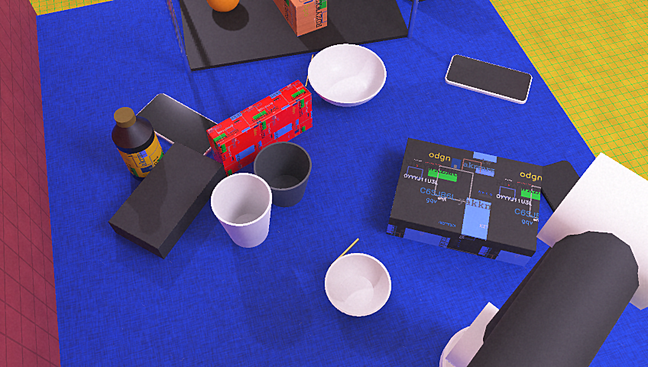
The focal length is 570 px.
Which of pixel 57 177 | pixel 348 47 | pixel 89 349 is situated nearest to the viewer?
pixel 89 349

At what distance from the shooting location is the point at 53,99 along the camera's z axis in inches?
41.64

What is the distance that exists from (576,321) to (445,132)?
2.061 feet

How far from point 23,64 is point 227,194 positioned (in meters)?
0.465

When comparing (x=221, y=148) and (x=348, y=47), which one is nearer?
(x=221, y=148)

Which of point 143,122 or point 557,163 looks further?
point 557,163

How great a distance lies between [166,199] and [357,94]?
15.74 inches

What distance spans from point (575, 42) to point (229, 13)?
161.0 cm

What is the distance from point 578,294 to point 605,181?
0.099 metres

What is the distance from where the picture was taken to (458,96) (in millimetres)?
1063

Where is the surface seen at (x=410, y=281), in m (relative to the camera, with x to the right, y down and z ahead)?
(0.134, 0.151, 0.872)

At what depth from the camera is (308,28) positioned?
44.45 inches

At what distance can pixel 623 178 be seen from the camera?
1.525 feet

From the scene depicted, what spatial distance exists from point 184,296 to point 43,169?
1.124ft

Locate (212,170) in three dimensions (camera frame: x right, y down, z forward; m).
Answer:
(-0.182, -0.021, 0.929)

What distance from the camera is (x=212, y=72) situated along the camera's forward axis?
1.094 meters

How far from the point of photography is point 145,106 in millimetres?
1039

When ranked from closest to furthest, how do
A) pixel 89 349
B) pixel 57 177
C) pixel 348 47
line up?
pixel 89 349, pixel 57 177, pixel 348 47

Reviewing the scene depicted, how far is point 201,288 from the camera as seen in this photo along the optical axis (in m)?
0.866

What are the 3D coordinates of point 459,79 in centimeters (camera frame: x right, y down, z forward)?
(25.7, -19.6, 107.4)

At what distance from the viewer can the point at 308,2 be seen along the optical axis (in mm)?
1076

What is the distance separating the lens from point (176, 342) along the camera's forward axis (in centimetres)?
82.4
